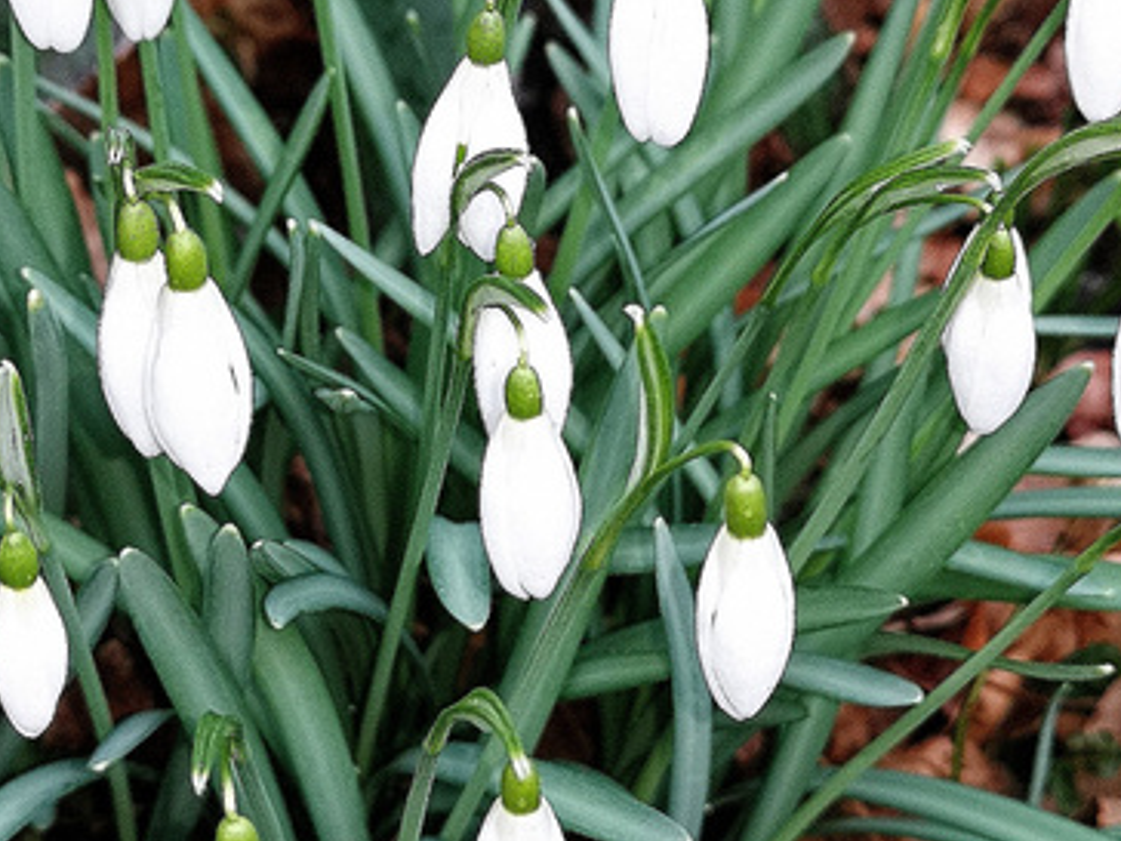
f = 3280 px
<question>What depth would a depth sensor at the camera report for the clump of snowdrops?
Options: 72.7 centimeters | 34.6 centimeters</question>
<answer>34.6 centimeters</answer>
<question>Determine whether pixel (201, 408) is positioned farther from the camera than pixel (423, 716).
Options: No | Yes</question>
<answer>No</answer>
<question>If you measured straight from the clump of snowdrops @ (445, 402) to the white snowdrop petal @ (201, 383) with a ruler, what would you get?
Options: 4.9 centimeters | 19.7 centimeters | 9.8 centimeters</question>
<answer>4.9 centimeters</answer>
<question>Along the viewing direction, how far away is the white snowdrop petal @ (201, 383)?
Options: 16.8 centimeters | 30.2 centimeters | 54.4 centimeters</question>
<answer>30.2 centimeters</answer>
<question>Please give distance of pixel (423, 716) from pixel (201, 408).
Options: 6.3 centimeters | 10.0 centimeters</question>
<answer>10.0 centimeters</answer>
